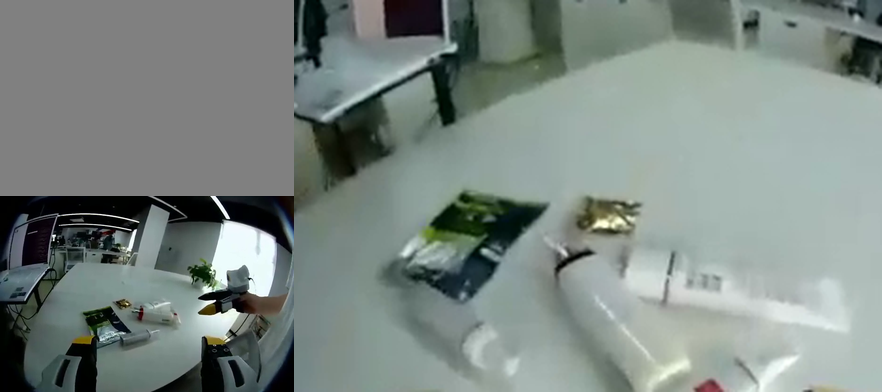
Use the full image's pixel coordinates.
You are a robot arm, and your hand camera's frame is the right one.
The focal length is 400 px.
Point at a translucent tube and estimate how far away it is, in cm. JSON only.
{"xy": [607, 323], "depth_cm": 26.2}
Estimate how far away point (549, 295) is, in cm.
33.0
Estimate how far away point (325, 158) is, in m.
1.522
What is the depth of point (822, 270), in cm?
34.3
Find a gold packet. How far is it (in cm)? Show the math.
Pixel: (607, 217)
Edges: (578, 214), (635, 220)
Size in pixels = sqrt((635 - 578)^2 + (220 - 214)^2) = 57 px
True size ≈ 6.1 cm
Depth = focal length * true size / size in pixels = 400 * 6.1 / 57 = 42.8 cm
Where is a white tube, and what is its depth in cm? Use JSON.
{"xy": [735, 293], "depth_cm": 29.5}
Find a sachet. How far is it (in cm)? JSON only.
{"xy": [464, 242], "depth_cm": 37.9}
